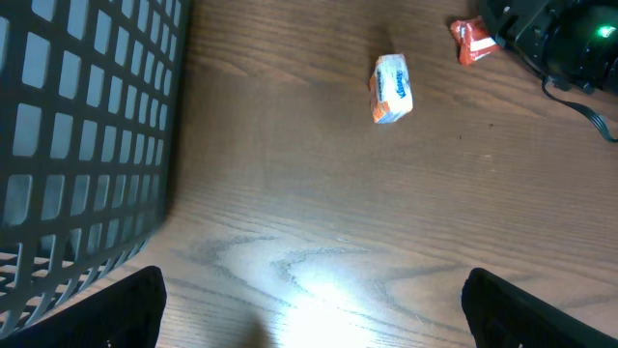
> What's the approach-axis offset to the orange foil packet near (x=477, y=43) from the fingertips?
Around 29.7 centimeters to go.
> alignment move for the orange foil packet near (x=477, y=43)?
Translate 18.1 centimeters to the right and 5.1 centimeters up.
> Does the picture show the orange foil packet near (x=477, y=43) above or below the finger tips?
The orange foil packet near (x=477, y=43) appears above the finger tips in the picture.
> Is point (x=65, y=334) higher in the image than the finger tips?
No.
